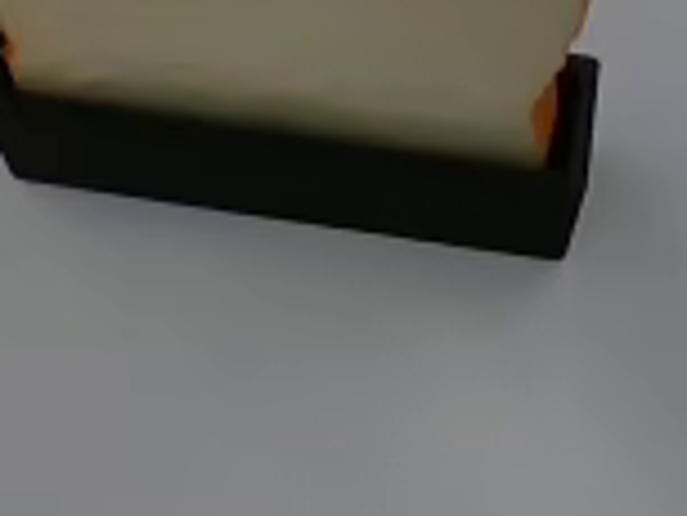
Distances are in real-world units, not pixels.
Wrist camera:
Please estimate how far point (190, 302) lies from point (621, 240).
A straight line from point (190, 302) to point (621, 240) would be 90 millimeters long.
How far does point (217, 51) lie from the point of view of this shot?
The distance from the camera to point (217, 51) is 248 millimeters.
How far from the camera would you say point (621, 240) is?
In this image, the depth of point (621, 240) is roughly 283 millimeters.
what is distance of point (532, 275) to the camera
Looking through the camera, point (532, 275) is about 280 millimeters away.
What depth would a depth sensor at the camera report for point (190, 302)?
Seen from the camera, point (190, 302) lies at a depth of 278 millimeters.
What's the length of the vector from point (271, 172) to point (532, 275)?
From point (271, 172) to point (532, 275) it is 58 millimeters.
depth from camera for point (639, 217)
The range from the camera to point (639, 217) is 285 millimeters.
